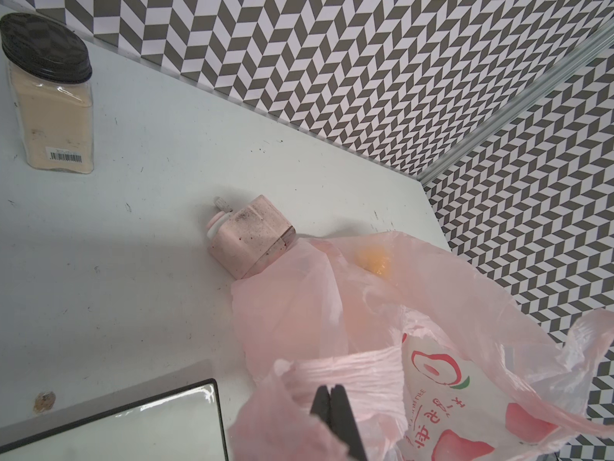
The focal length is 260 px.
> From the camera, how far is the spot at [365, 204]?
54.8 cm.
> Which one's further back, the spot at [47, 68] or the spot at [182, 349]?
The spot at [182, 349].
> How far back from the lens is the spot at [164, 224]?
28.8 cm.
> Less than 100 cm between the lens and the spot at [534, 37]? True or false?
True.
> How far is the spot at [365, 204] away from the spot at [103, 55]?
44.8 cm.
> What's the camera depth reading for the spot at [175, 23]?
37.5 cm.
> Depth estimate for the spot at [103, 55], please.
34.5 cm.
